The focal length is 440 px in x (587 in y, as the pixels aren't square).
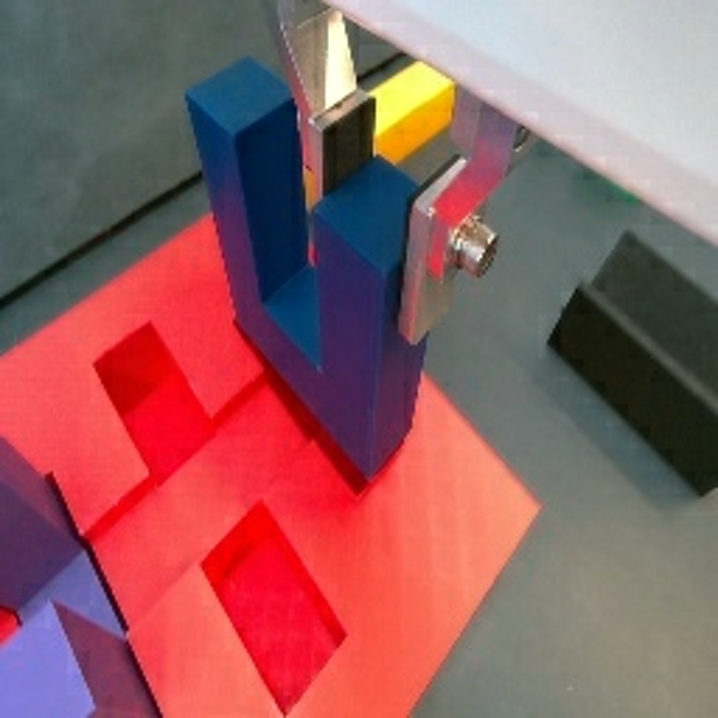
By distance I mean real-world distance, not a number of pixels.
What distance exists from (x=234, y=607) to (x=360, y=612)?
76 mm

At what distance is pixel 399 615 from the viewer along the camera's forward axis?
18.8 cm

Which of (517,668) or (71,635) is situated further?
(517,668)

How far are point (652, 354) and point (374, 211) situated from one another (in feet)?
0.716

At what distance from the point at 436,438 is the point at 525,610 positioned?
0.306 feet

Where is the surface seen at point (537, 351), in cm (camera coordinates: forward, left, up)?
(31.8, -13.5, 0.6)

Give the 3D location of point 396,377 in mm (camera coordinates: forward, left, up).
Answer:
(164, -17, -4)

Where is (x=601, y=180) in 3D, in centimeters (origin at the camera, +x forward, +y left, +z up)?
(40.6, -23.4, 12.7)

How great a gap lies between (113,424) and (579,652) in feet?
0.850

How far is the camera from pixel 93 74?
1.052ft

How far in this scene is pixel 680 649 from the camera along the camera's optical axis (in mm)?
238

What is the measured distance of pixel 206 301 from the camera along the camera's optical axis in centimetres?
25.2

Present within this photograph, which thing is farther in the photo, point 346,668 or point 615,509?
point 615,509

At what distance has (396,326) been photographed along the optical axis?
0.471 ft

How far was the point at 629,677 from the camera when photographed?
0.755 feet

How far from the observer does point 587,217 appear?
384 millimetres

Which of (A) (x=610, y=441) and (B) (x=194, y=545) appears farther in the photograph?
(A) (x=610, y=441)

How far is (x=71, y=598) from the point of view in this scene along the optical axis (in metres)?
0.191

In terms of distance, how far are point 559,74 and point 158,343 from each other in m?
0.241

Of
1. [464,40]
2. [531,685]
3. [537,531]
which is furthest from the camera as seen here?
[537,531]

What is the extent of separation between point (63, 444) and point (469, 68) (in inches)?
8.69

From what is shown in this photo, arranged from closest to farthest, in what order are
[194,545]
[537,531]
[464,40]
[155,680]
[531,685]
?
[464,40] < [155,680] < [194,545] < [531,685] < [537,531]

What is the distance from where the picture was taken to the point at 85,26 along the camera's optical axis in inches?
12.42
